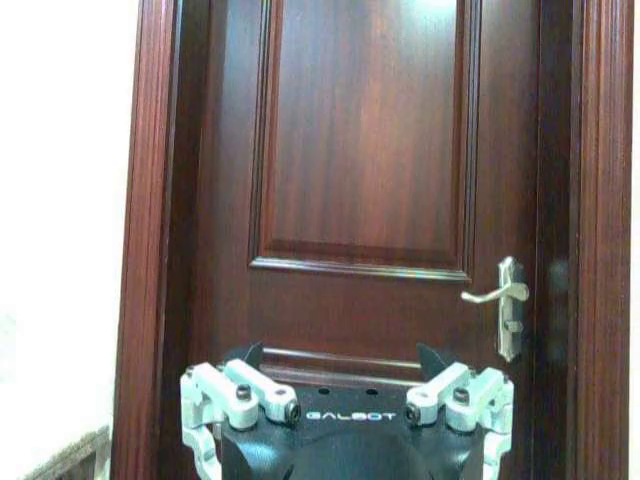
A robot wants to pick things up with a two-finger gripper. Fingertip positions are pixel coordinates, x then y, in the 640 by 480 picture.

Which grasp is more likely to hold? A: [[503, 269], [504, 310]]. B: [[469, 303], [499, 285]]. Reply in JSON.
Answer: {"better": "A", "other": "finger_hits_object"}

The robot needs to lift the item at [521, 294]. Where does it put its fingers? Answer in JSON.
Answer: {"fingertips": [[489, 281], [490, 305]]}

